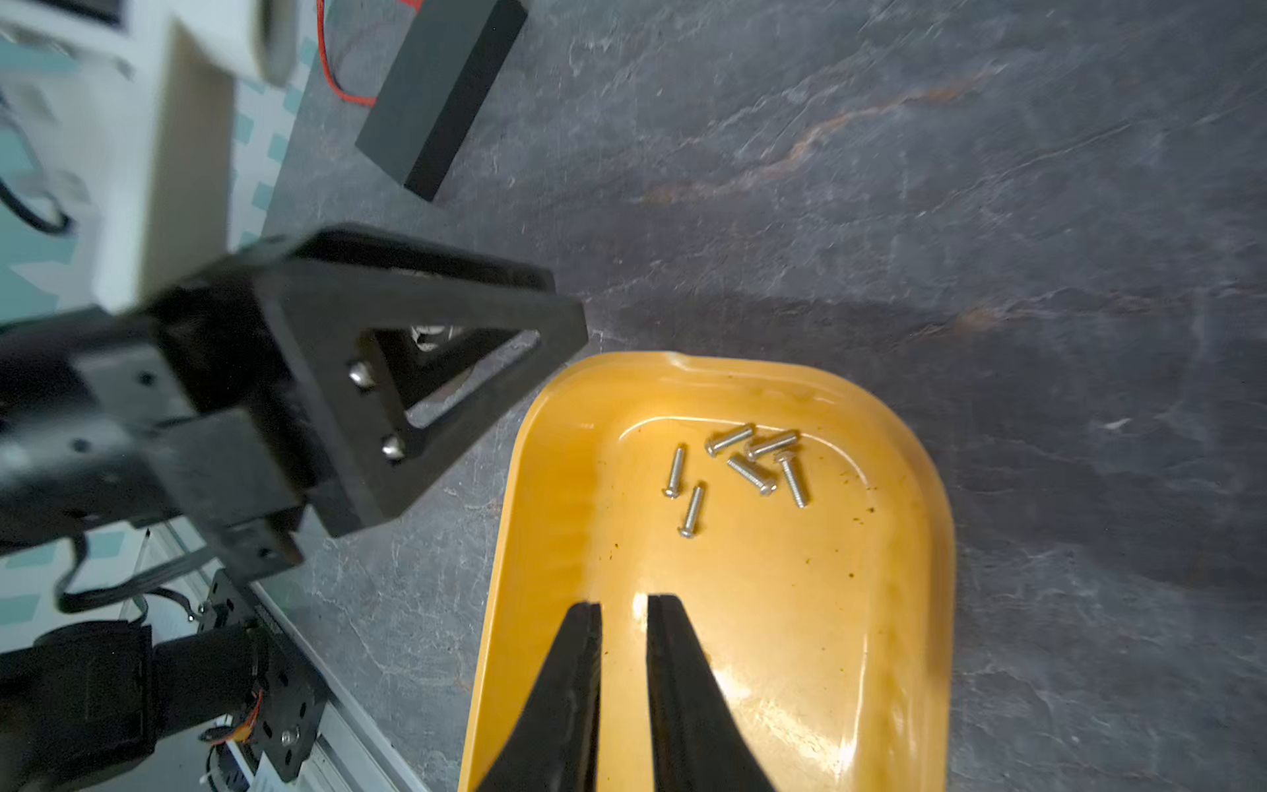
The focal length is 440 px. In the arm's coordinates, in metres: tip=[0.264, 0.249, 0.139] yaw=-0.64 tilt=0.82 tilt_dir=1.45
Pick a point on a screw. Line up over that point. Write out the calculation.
Screw: pixel (763, 482)
Going straight down, the gripper lands at: (756, 561)
Error right in the picture ≈ 0.006 m
Error up in the picture ≈ 0.033 m
Picture right, in the arm's axes = (cos(yaw), sin(yaw)) = (cos(-0.64), sin(-0.64)) = (0.802, -0.597)
Picture up, in the arm's axes = (-sin(yaw), cos(yaw)) = (0.597, 0.802)
Move = error right * picture right + error up * picture up = 0.006 * (0.802, -0.597) + 0.033 * (0.597, 0.802) = (0.025, 0.023) m
Target = tip + move = (0.264, 0.249) + (0.025, 0.023) = (0.289, 0.272) m
Distance to move = sqrt(0.025^2 + 0.023^2) = 0.034 m
Lined up already (within 0.02 m)? 0.034 >= 0.02, so no
